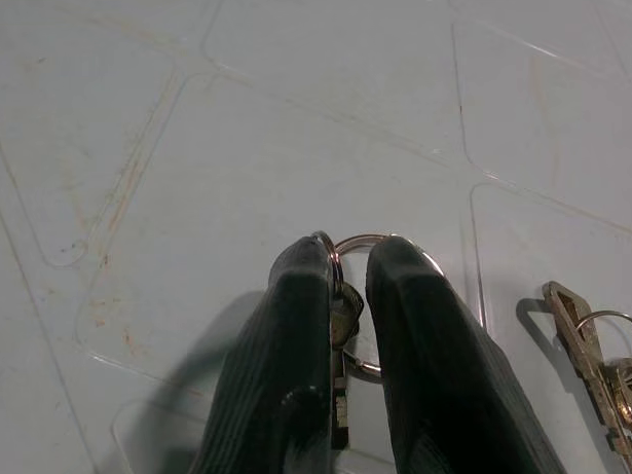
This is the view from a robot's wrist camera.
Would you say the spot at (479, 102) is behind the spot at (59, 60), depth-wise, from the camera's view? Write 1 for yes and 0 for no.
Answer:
1
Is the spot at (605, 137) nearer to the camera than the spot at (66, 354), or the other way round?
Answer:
spot at (66, 354)
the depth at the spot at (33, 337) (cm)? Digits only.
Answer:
9.8
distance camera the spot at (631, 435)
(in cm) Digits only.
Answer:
11.3
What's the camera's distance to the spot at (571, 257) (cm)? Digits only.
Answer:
15.1
